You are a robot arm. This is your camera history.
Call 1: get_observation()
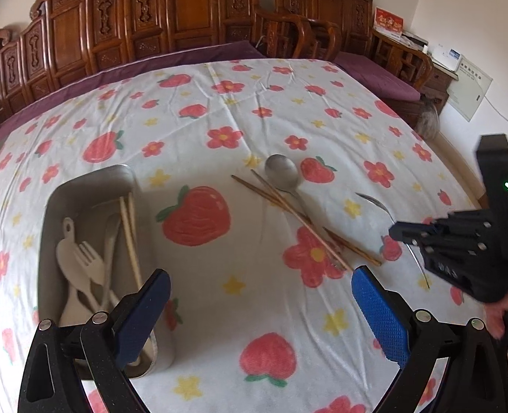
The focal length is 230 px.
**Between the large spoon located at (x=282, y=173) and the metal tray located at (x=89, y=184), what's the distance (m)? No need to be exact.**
0.24

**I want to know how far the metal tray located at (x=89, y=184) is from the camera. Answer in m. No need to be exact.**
0.22

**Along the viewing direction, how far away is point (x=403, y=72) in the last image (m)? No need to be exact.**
0.95

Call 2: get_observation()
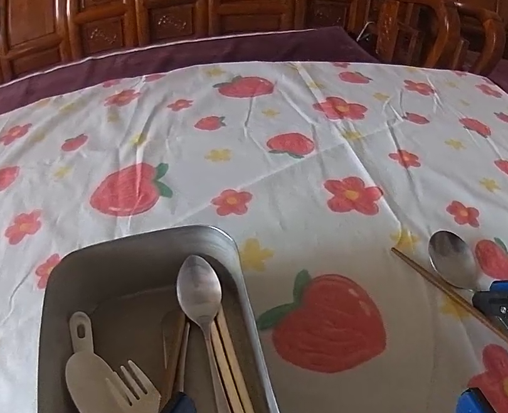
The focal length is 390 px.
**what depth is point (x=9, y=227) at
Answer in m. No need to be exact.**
0.34

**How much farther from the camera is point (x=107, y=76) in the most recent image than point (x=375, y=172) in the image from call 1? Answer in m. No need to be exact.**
0.61

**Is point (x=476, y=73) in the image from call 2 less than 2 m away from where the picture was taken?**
Yes.

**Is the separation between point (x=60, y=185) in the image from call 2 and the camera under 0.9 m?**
Yes.

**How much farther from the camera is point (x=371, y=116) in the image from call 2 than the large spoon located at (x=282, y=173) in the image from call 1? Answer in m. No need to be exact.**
0.19

